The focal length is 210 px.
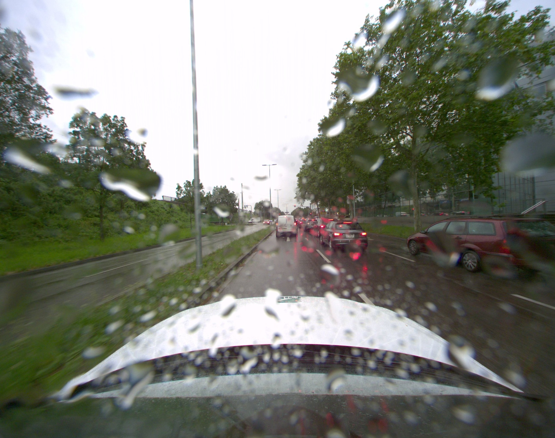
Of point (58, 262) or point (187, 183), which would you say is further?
point (187, 183)

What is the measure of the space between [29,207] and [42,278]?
14.1m

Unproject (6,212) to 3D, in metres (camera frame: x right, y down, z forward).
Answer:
(-19.87, -0.38, 15.04)

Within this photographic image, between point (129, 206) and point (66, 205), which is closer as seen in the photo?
point (66, 205)

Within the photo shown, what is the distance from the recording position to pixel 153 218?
28.6m

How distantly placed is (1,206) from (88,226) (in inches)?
204

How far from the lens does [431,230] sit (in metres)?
7.27

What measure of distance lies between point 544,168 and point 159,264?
50.2 metres

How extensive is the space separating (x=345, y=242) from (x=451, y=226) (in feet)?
12.4

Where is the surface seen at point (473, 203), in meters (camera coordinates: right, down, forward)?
(18.96, -1.42, 20.46)

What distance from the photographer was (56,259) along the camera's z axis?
29.9 ft

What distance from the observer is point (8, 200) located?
15878mm

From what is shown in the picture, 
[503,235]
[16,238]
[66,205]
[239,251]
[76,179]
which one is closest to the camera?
[503,235]

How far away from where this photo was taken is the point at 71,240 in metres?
15.5

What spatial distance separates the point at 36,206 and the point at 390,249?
27.4 meters

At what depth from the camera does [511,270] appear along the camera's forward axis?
4800mm

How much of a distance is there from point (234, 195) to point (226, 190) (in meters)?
1.84

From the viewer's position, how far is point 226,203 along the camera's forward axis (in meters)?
45.8

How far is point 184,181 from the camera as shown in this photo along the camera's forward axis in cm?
2902

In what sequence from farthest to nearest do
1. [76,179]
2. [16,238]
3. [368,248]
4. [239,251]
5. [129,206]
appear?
[129,206] → [16,238] → [76,179] → [368,248] → [239,251]

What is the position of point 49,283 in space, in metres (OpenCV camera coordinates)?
(-9.74, 2.72, 8.71)

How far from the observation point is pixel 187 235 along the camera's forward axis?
815 inches

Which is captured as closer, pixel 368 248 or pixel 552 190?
pixel 368 248
